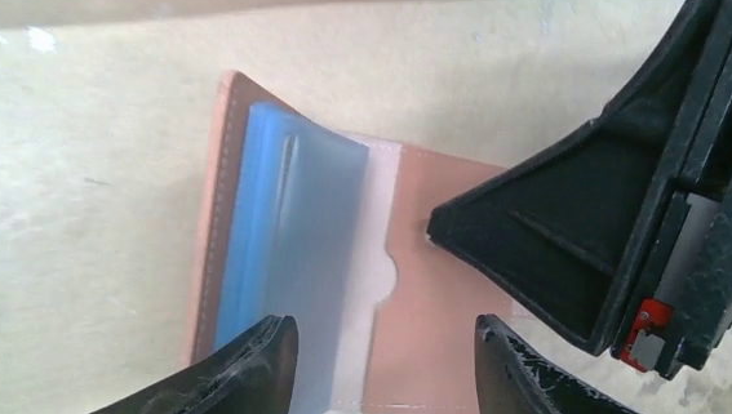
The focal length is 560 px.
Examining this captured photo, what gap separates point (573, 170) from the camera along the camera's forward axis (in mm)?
157

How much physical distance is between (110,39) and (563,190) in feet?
0.498

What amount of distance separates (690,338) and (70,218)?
184mm

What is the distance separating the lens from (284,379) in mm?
134

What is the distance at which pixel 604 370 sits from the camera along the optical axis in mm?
248

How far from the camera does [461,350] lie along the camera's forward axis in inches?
8.90

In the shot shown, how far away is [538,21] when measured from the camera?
0.233 meters

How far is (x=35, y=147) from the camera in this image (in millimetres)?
184

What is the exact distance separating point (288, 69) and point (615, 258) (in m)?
0.129

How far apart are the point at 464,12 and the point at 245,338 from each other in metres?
0.161

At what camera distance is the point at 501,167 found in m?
0.230

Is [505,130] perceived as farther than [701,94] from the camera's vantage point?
Yes

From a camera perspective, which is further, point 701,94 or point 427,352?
point 427,352

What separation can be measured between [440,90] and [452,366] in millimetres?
113

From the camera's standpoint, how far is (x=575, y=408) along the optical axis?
0.262ft

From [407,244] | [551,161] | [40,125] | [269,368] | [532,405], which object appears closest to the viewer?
[532,405]

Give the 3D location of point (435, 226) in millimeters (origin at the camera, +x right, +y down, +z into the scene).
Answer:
(26, 7, 200)

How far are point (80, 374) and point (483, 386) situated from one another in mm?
136

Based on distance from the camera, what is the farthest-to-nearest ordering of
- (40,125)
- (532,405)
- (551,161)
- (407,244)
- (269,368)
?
(407,244)
(40,125)
(551,161)
(269,368)
(532,405)

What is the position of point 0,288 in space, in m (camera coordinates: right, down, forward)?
(-0.114, 0.026, 0.182)

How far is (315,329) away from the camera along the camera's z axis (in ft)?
0.648

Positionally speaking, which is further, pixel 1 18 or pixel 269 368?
pixel 1 18

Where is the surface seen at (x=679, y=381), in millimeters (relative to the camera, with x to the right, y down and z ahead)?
(157, 87, 260)
